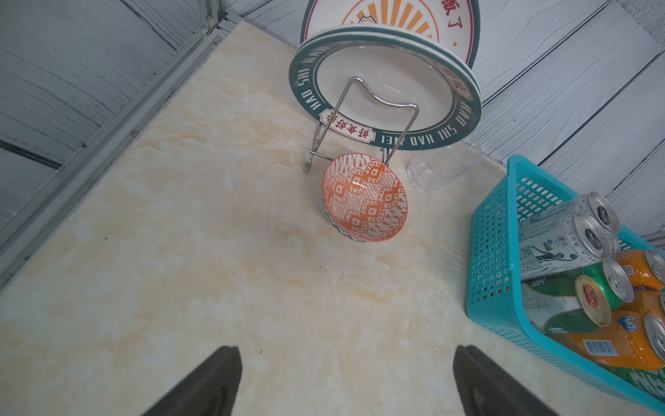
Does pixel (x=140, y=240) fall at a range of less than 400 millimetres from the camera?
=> Yep
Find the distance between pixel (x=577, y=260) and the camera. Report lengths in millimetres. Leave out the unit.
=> 281
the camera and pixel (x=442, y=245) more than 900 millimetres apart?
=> Nope
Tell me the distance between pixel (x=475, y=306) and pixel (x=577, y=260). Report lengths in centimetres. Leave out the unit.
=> 12.7
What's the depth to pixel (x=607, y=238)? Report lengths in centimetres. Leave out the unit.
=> 28.2
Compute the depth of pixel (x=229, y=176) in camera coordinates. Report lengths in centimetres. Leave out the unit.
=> 29.3
